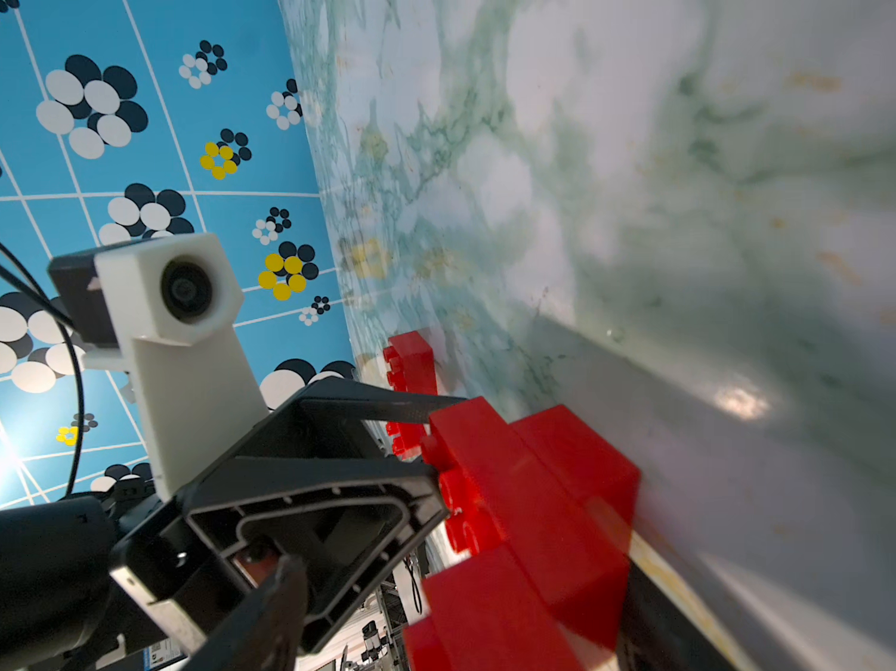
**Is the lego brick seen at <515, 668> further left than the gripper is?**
Nope.

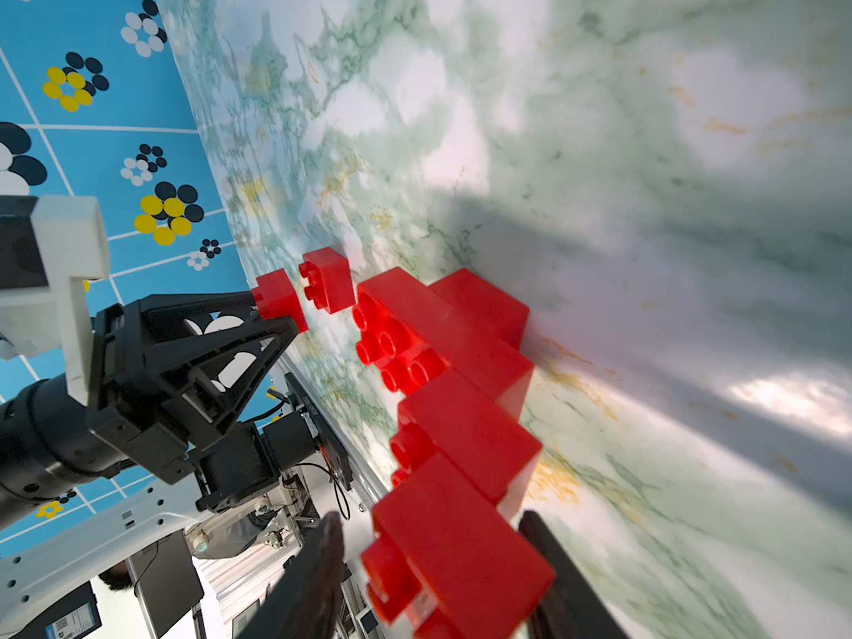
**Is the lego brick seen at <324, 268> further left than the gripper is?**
Yep.

